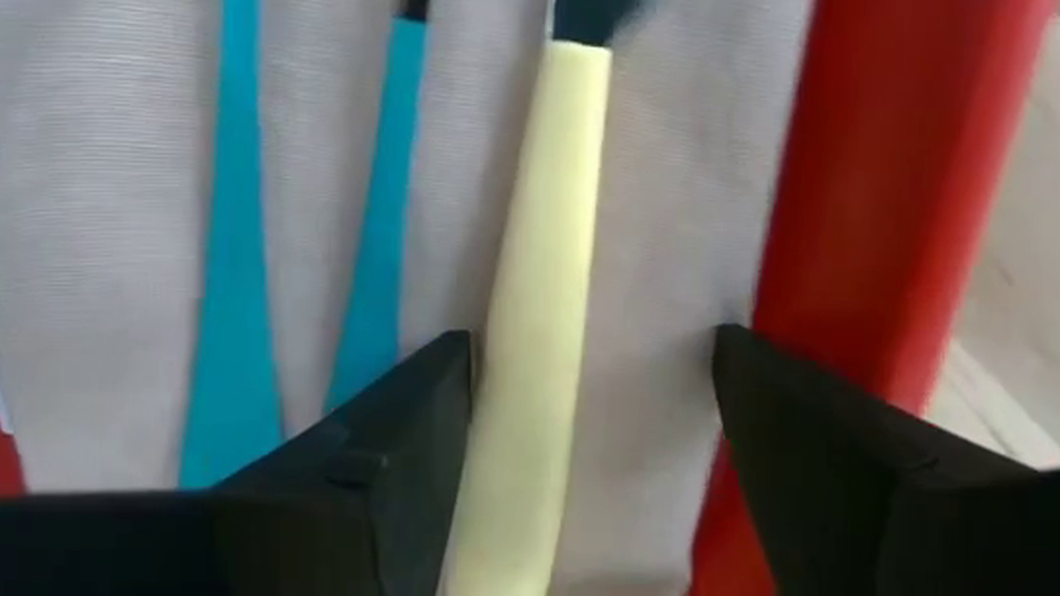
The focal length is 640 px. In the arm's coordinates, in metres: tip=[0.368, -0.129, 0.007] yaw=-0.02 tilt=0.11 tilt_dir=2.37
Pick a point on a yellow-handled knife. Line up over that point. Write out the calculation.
Yellow-handled knife: at (539, 265)
Going straight down, the gripper lands at: (594, 352)
Offset right in the picture ≈ -0.009 m
Offset up in the picture ≈ 0.018 m
Picture right, in the arm's axes = (cos(yaw), sin(yaw)) = (cos(-0.02), sin(-0.02)) = (1.000, -0.020)
Picture up, in the arm's axes = (-sin(yaw), cos(yaw)) = (0.020, 1.000)
Move = offset right × picture right + offset up × picture up = -0.009 × (1.000, -0.020) + 0.018 × (0.020, 1.000) = (-0.009, 0.018) m
Goal = tip + move = (0.368, -0.129) + (-0.009, 0.018) = (0.359, -0.111) m
Length of the move = √((-0.009)² + 0.018²) = 0.02012 m
Lined up before the move (within 0.02 m)? 0.02012 ≥ 0.02, so no
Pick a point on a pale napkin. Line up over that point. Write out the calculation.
Pale napkin: at (108, 185)
Going straight down, the gripper lands at: (594, 352)
Offset right in the picture ≈ -0.074 m
Offset up in the picture ≈ 0.031 m
Picture right, in the arm's axes = (cos(yaw), sin(yaw)) = (cos(-0.02), sin(-0.02)) = (1.000, -0.020)
Picture up, in the arm's axes = (-sin(yaw), cos(yaw)) = (0.020, 1.000)
Move = offset right × picture right + offset up × picture up = -0.074 × (1.000, -0.020) + 0.031 × (0.020, 1.000) = (-0.073, 0.032) m
Goal = tip + move = (0.368, -0.129) + (-0.073, 0.032) = (0.295, -0.097) m
Length of the move = √((-0.073)² + 0.032²) = 0.080 m
Lined up before the move (within 0.02 m)? 0.080 ≥ 0.02, so no
